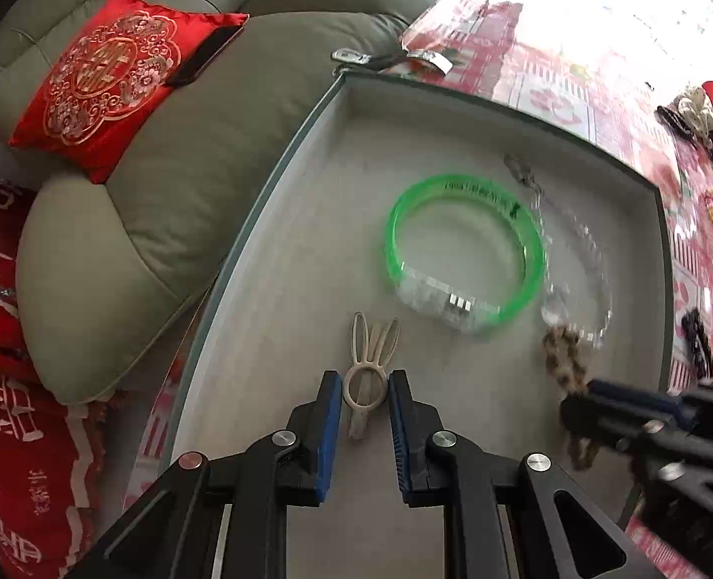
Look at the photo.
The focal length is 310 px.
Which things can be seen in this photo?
A gripper, a grey tray, a rabbit-ear clip, a green bracelet, a clear beaded strand, a brown braided item, a patterned tablecloth, a green sofa, a red cushion and a dark phone-like object are in view.
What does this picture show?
A black gripper with blue-lined fingers is closing around a beige rabbit-ear hair clip in a shallow grey tray that also holds a green bracelet and a clear beaded strand, with a green sofa and a red cushion nearby.
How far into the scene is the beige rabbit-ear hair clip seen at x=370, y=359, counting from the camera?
about 127 mm
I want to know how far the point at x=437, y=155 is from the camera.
about 158 mm
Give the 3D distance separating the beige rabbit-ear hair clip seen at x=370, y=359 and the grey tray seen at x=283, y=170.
about 93 mm
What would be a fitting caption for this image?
A gripper reaches for a small rabbit-ear clip in a tray of accessories.
